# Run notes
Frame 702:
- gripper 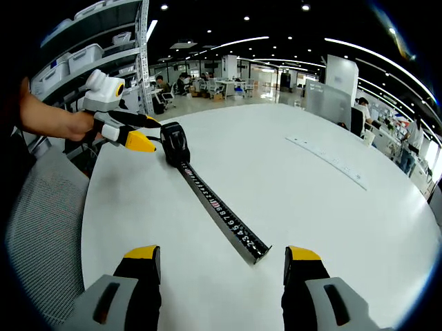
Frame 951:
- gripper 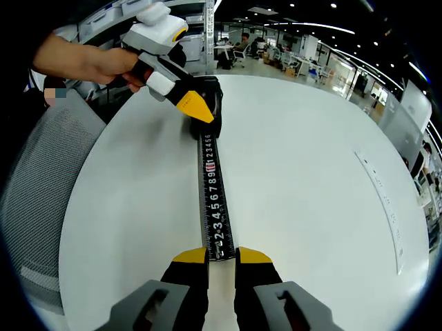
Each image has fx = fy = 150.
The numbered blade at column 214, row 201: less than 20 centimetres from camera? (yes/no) Yes.
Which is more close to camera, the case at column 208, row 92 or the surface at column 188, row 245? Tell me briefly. That would be the surface at column 188, row 245.
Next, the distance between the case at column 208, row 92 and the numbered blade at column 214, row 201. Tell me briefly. About 14.7 centimetres, straight-line.
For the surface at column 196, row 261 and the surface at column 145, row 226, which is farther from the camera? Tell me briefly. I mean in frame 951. The more distant is the surface at column 145, row 226.
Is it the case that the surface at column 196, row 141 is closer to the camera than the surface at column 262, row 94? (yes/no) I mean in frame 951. Yes.
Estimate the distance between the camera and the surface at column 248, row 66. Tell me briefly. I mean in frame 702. I'd estimate 451.7 centimetres.
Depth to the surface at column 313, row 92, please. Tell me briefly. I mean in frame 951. Roughly 44.4 centimetres from the viewpoint.
